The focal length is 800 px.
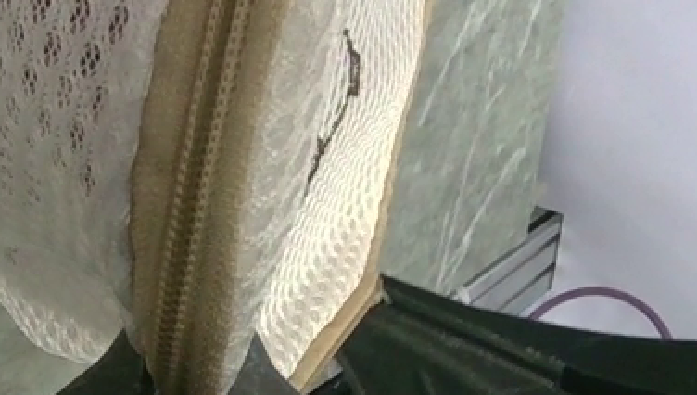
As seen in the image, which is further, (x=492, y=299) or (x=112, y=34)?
(x=492, y=299)

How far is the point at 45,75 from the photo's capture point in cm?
9.6

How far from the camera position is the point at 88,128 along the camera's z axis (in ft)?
0.314

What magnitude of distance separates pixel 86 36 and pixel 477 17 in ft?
1.412

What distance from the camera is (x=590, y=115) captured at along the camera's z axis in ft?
2.226

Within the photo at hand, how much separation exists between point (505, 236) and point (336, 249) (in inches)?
18.13

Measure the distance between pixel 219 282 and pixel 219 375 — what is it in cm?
1.3

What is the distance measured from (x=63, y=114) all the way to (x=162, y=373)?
35 millimetres

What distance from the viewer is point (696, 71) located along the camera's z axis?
62.3 cm

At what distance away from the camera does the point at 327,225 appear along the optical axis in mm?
183

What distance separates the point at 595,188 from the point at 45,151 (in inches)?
25.15

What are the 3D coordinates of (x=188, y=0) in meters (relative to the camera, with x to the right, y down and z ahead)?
(-0.017, -0.021, 0.083)

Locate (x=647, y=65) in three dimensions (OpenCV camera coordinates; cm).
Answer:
(22.2, -9.9, 64.3)

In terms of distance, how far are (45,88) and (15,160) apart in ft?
0.048

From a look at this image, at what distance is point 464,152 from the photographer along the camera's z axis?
0.538m

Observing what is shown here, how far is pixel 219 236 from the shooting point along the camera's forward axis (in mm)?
89

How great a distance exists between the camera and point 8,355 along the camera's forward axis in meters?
0.275

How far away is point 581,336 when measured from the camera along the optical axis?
0.221 m

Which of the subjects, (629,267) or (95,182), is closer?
(95,182)

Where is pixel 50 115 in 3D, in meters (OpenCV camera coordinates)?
(-0.038, -0.010, 0.098)
